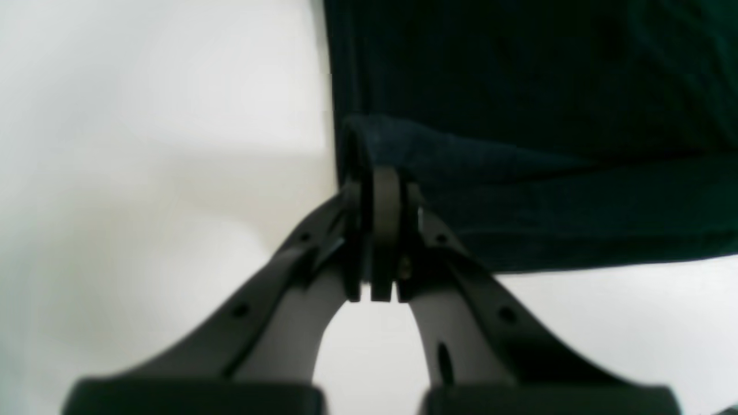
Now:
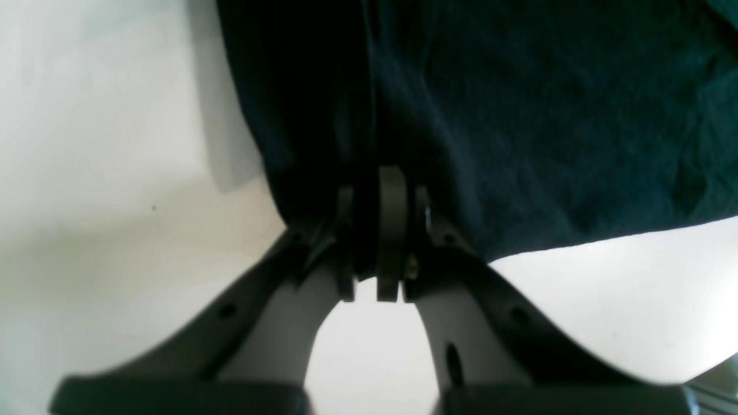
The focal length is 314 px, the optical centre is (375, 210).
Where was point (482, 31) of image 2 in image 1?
[479, 148]
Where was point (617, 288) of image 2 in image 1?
[621, 322]
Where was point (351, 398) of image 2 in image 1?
[406, 393]
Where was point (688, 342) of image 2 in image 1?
[708, 373]
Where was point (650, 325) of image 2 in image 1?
[661, 355]
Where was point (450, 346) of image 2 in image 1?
on the gripper
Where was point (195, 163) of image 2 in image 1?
hidden
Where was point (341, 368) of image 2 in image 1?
[399, 371]
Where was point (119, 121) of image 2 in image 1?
[274, 223]
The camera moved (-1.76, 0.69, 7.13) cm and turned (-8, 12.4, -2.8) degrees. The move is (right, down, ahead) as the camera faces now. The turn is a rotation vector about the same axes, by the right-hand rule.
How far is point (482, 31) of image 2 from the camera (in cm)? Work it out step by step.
Match in image 1: (479, 148)
Lens distortion: small
With the camera's turn undone = (479, 148) rotated by (8, -12.4, 2.8) degrees = (414, 108)
Disparity in y = 108 − 31 = 77 px
Pixels from centre = 108 − 210 = -102 px
Depth = (focal length × move down − pixels from centre × move ahead) / disparity = (314 × 0.69 − (-102) × 7.13) / 77 = (216.66 − (-727.26)) / 77 = 943.92 / 77 = 12.3 cm
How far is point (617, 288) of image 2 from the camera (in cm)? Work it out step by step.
Match in image 1: (621, 322)
Lens distortion: small
With the camera's turn undone = (621, 322) rotated by (8, -12.4, 2.8) degrees = (516, 272)
Disparity in x = 516 − 617 = -101 px
Pixels from centre = 516 − 375 = 141 px
Depth = (focal length × move right − pixels from centre × move ahead) / disparity = (314 × (-1.76) − 141 × 7.13) / (-101) = (-552.64 − 1005.33) / (-101) = -1557.97 / (-101) = 15.4 cm
